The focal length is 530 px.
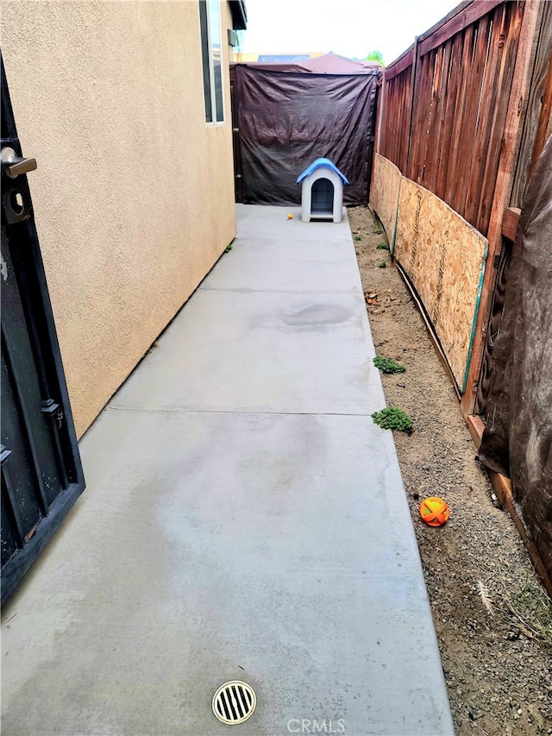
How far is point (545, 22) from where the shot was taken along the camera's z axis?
7.71 ft

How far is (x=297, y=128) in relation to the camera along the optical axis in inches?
406

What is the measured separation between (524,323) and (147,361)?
2.64m

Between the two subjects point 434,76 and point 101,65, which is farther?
point 434,76

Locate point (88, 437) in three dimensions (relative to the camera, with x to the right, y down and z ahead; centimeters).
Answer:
(-106, 39, 298)

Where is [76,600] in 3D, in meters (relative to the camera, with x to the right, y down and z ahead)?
(-0.76, 0.88, 2.00)

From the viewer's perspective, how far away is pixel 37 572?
2.13 metres

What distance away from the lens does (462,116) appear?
12.4ft

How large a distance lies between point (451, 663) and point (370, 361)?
2300mm

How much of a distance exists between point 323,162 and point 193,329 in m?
5.36

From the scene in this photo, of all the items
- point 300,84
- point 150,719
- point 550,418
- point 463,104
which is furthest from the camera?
point 300,84

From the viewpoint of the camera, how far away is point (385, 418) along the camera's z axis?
318cm

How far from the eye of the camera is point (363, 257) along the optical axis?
7328mm

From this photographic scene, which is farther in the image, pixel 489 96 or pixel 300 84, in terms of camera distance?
pixel 300 84

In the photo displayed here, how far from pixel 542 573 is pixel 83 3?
3564 mm

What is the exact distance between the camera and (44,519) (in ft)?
7.25

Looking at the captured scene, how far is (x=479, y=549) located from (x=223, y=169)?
5.80m

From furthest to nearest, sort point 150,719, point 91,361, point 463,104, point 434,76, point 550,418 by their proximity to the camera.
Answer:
point 434,76 > point 463,104 > point 91,361 > point 550,418 > point 150,719

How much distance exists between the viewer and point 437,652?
1.81 meters

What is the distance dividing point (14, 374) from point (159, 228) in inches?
101

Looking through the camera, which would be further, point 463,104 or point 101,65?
point 463,104

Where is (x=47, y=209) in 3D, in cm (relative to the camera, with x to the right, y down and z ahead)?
(-111, -77, 255)

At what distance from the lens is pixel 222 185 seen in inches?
267
